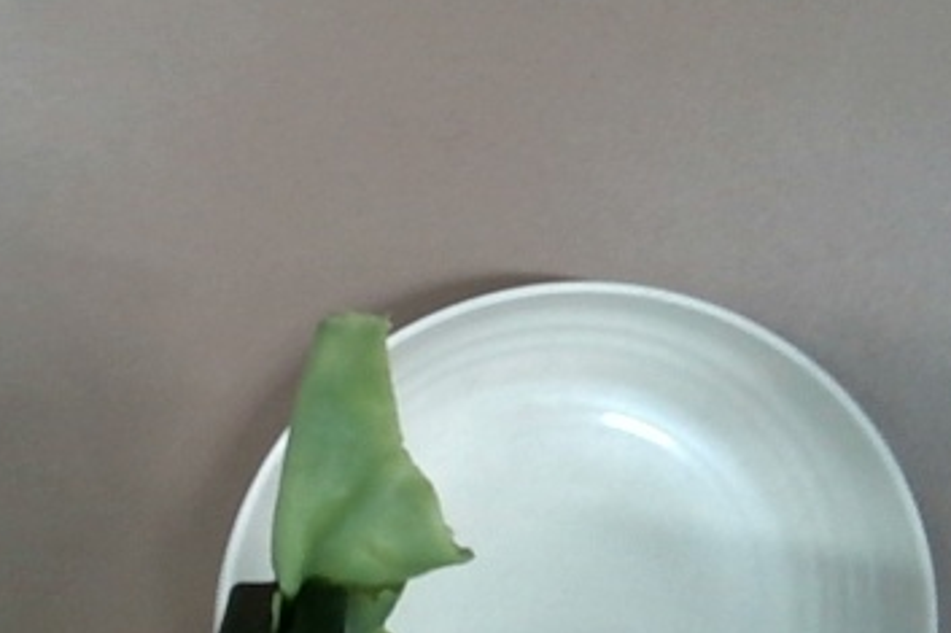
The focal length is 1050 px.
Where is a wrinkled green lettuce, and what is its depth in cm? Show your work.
Position in the image: (359, 526)
Endpoints: (273, 525), (450, 535)
Apparent size = √((450 − 273)² + (535 − 525)²) = 177 px
Real size ≈ 2.9 cm
Distance = focal length × real size / apparent size = 1050 × 2.9 / 177 = 17.2 cm
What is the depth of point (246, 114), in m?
0.303
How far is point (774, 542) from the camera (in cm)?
29.8
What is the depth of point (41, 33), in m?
0.302
